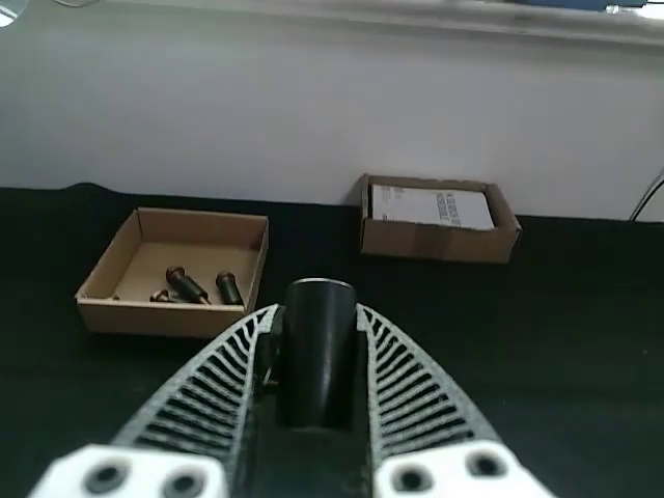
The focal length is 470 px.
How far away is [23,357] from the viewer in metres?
0.42

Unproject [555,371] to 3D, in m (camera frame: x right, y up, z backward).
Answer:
(0.204, -0.119, -0.454)

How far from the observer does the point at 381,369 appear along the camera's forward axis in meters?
0.11

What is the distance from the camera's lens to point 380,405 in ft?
0.32

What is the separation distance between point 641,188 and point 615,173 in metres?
0.05

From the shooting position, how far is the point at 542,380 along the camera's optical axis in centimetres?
44.5

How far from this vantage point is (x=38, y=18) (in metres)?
0.54

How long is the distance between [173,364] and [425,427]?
38.6cm

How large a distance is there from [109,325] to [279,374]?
1.241 feet

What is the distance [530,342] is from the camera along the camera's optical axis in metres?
0.48

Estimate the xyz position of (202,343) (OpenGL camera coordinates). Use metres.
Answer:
(-0.136, -0.090, -0.448)

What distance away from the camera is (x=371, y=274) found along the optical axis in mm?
548

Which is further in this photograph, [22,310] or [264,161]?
[264,161]

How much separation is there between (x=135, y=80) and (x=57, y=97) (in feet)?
0.35

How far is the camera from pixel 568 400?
42.7 centimetres

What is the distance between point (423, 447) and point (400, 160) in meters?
0.58

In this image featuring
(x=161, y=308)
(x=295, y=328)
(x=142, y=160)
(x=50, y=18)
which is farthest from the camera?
(x=142, y=160)

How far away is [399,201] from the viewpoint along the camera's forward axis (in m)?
0.61

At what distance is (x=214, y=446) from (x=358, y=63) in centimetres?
54.6

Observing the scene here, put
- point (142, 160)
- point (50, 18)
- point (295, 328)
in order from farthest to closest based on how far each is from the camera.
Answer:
point (142, 160), point (50, 18), point (295, 328)

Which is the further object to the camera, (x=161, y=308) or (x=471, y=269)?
(x=471, y=269)

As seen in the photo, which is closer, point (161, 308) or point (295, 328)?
point (295, 328)

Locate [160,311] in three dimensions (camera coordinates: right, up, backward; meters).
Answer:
(-0.170, -0.058, -0.432)
